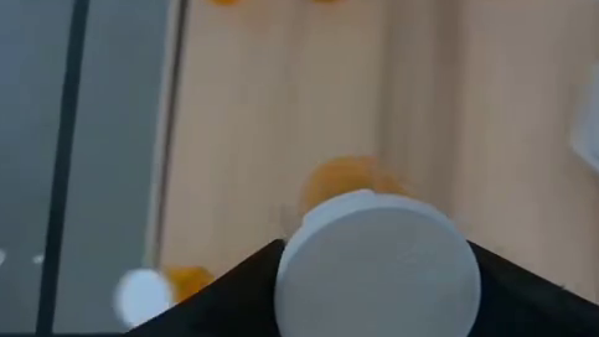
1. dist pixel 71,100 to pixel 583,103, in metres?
~1.57m
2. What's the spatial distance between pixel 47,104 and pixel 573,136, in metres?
~1.69m
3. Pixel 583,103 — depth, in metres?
~0.32m
